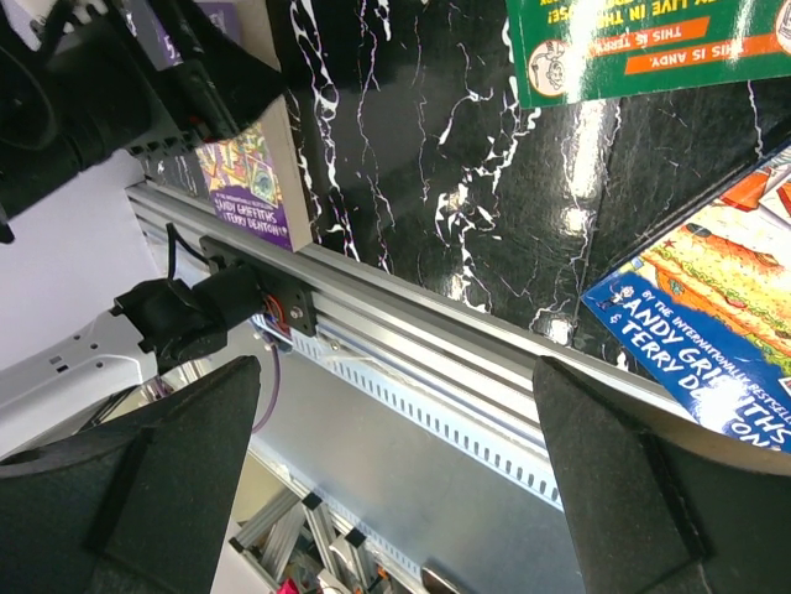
If the gripper swept sideways toward the blue book at (717, 322), which of its sides, right or left, would the gripper reach last, as seen from the camera? Answer in JSON.
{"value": "right"}
As seen from the camera, a string stretched from the gripper to the purple book at (253, 162) would run in which direction, left or right? Answer in JSON.
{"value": "left"}
Is `depth(the purple book at (253, 162)) - depth(the blue book at (717, 322))` negative or positive? Answer in JSON.
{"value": "positive"}
If the blue book at (717, 322) and the purple book at (253, 162) got mixed up and traded places, where would the purple book at (253, 162) sit relative to the blue book at (717, 322) afterward, right or left? Answer in JSON.
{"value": "right"}
If a function returns true when its first argument is nearer the camera, does `check(the purple book at (253, 162), the blue book at (717, 322))` return true? Answer in JSON.
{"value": "no"}
